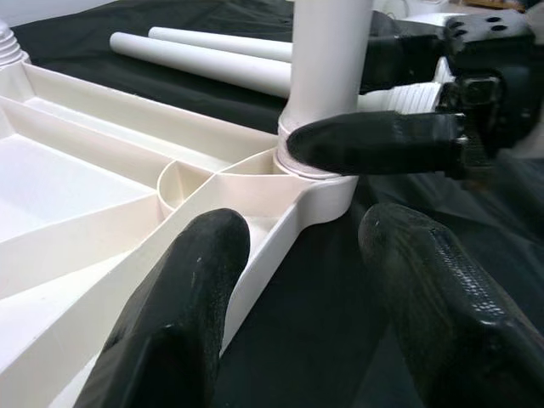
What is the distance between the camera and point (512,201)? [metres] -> Roughly 0.236 m.
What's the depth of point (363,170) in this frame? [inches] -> About 6.2 in from the camera.
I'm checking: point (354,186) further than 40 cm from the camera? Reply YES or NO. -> NO.
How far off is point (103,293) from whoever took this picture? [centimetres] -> Roughly 13.6 cm from the viewpoint.
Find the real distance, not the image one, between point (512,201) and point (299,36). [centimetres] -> That's roughly 18.6 cm.
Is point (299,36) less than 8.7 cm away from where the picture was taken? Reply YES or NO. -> NO.
